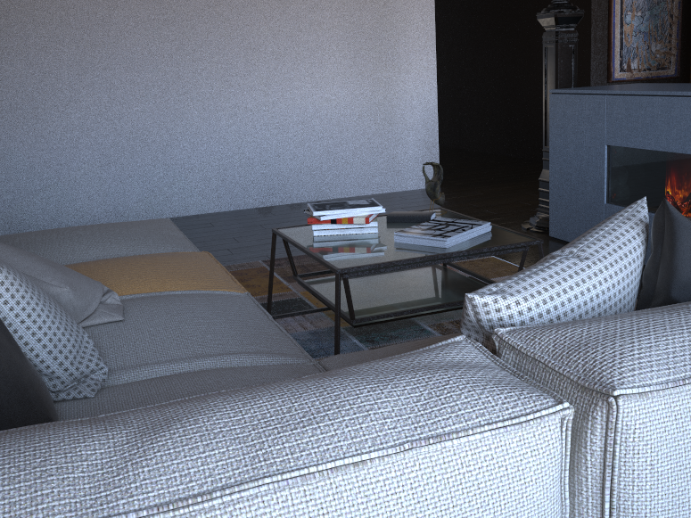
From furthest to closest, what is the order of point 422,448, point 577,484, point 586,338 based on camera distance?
1. point 586,338
2. point 577,484
3. point 422,448

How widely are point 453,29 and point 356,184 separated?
3.61 m

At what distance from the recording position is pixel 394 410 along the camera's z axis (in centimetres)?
88

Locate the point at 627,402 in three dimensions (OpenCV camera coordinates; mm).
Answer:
(324, 165, 909)

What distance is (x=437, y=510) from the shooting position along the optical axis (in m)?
0.84

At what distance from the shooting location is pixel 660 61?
278 inches

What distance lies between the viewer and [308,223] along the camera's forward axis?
298 centimetres

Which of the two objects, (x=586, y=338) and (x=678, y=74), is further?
(x=678, y=74)

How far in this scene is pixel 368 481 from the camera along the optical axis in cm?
81

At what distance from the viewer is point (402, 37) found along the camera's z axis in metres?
6.21

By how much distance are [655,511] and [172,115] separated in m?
5.22

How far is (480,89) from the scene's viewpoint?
8.68m

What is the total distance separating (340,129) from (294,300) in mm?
2892

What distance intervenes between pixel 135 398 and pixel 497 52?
24.3ft

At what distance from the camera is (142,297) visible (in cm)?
228

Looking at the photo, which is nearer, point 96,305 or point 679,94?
point 96,305

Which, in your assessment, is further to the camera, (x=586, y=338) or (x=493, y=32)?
(x=493, y=32)

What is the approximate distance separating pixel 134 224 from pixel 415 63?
11.2ft

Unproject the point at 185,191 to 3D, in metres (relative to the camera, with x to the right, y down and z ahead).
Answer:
(-1.18, -0.50, 5.86)

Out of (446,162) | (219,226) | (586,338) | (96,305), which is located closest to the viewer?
(586,338)

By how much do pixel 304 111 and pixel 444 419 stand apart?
211 inches

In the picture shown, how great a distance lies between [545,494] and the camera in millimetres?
886

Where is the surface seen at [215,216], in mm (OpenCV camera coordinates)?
(-956, -315, 5815)
